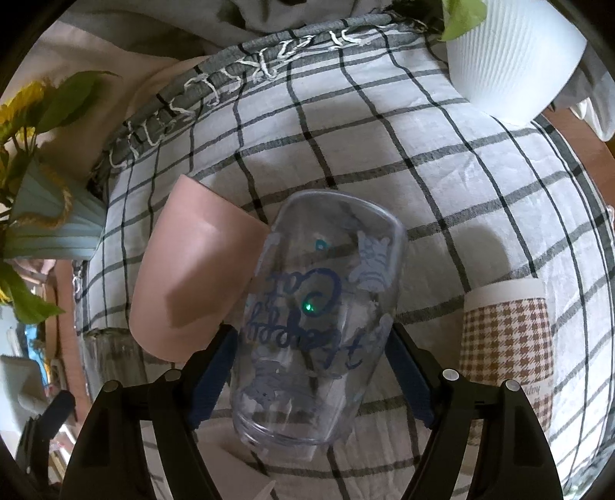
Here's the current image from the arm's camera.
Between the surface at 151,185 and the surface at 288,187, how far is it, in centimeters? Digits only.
18.1
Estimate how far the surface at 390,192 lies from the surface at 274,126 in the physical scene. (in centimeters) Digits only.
12.4
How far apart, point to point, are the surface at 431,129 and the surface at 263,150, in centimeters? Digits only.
14.5
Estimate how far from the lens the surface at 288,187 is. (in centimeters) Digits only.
17.1
